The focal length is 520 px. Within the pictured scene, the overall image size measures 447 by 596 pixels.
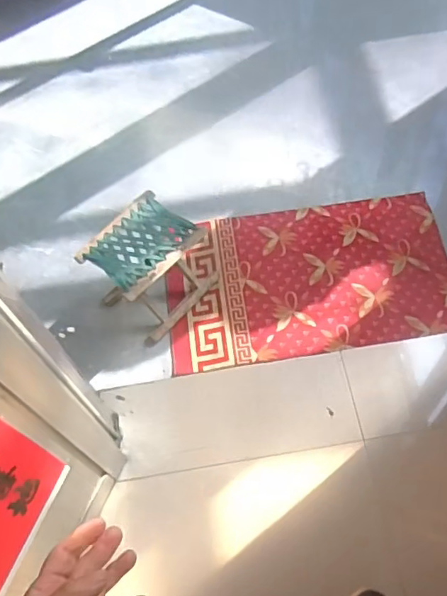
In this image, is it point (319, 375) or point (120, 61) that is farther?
point (120, 61)

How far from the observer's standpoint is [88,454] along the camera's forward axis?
1.15 meters

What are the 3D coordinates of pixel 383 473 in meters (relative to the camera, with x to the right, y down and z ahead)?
(0.421, 0.466, 1.301)

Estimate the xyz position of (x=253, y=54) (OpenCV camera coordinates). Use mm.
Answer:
(135, -1042, 2458)

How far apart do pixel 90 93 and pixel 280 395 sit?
5.141 feet

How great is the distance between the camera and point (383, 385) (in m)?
1.42

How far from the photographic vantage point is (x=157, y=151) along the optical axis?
81.55 inches

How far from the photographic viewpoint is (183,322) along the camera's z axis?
1.61 meters

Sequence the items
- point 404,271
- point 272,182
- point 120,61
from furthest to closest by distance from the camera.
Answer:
1. point 120,61
2. point 272,182
3. point 404,271

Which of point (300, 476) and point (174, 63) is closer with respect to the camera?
point (300, 476)

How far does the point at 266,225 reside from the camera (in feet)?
5.95

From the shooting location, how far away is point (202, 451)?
1346 mm

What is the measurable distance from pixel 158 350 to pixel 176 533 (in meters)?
0.54

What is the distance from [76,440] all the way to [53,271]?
870 mm

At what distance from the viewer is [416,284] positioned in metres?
1.65

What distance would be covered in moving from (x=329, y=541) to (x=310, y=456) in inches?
8.57

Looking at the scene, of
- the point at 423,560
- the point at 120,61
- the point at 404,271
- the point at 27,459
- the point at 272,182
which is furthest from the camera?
the point at 120,61

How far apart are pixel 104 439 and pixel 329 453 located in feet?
1.90

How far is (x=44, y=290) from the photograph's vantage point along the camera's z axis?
5.483ft

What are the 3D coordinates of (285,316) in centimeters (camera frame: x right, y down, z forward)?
(18.9, 6.8, 158.9)

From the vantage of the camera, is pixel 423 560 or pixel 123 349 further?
pixel 123 349

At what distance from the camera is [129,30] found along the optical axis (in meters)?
2.59

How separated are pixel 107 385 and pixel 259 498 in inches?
20.96
